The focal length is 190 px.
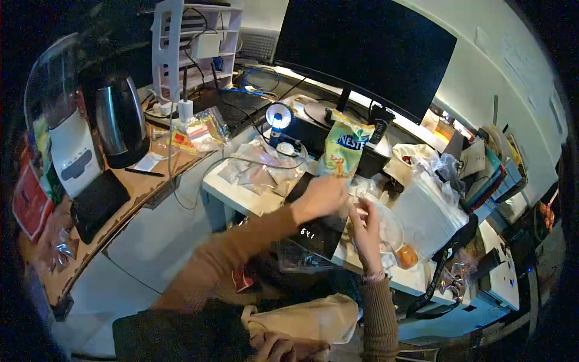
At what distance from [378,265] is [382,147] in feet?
1.419

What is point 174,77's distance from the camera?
0.449 m

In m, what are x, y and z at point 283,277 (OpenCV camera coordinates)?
(-0.033, 0.381, 0.686)

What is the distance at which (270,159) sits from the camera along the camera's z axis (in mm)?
528

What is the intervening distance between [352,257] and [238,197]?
0.317m

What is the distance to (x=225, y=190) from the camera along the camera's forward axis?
17.62 inches

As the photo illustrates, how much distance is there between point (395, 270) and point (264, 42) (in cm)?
114.7

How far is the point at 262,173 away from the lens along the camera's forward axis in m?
0.490

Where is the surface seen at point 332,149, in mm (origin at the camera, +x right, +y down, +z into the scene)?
(116, -98, 510)

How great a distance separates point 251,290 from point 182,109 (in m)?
0.845

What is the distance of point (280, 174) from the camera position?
1.667 ft

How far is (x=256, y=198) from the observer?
0.463 m

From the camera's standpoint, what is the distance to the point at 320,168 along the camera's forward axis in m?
0.535

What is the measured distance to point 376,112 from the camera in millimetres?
510

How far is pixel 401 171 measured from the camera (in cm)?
52.4

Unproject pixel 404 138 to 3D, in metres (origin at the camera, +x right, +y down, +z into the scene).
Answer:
(0.529, -0.211, 0.729)
